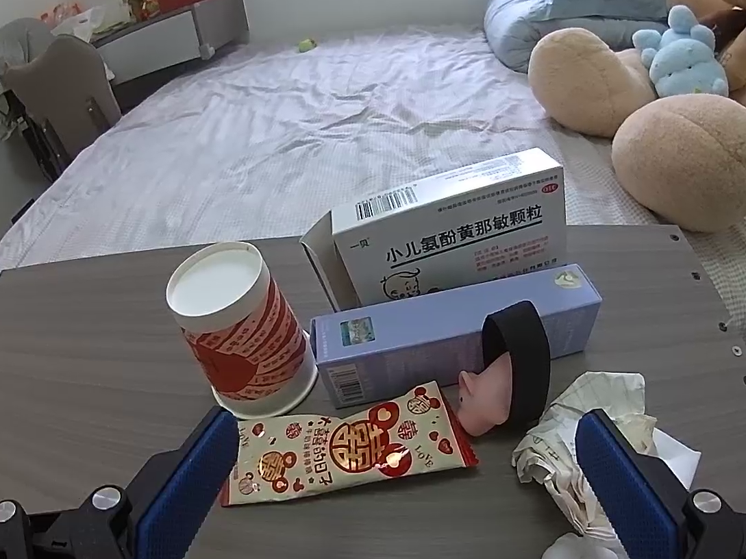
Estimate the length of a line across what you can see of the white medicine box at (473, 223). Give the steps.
Physical span: about 13.7 cm
Edge pixels: (312, 262), (563, 202)
Apparent span = sqrt((563 - 312)^2 + (262 - 202)^2) = 258 px
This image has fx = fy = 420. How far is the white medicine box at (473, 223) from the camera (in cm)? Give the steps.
Distance = focal length * physical span / apparent span = 420 * 13.7 / 258 = 22.3 cm
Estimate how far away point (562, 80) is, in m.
0.587
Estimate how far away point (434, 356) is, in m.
0.207
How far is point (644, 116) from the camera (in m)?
0.419
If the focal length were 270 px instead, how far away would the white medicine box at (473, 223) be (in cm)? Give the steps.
Distance = focal length * physical span / apparent span = 270 * 13.7 / 258 = 14.3 cm
